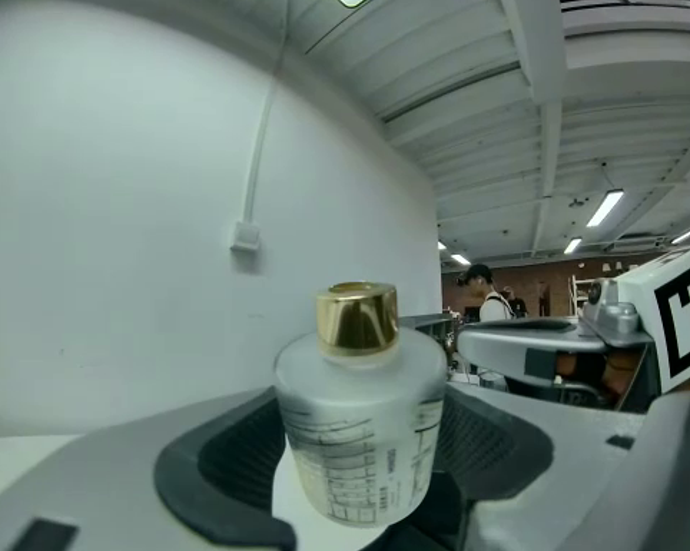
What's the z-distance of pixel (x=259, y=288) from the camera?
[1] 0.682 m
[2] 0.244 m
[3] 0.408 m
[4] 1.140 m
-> 1
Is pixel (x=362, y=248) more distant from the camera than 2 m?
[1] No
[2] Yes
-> 1
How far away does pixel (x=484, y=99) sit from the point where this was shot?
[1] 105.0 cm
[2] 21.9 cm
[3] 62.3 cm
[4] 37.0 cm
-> 1
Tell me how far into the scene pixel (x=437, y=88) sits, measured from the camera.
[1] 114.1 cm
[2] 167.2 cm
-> 1
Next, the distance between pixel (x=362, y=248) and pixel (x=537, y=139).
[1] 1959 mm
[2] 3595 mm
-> 1
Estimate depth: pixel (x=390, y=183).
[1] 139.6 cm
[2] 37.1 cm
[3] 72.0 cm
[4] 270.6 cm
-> 1
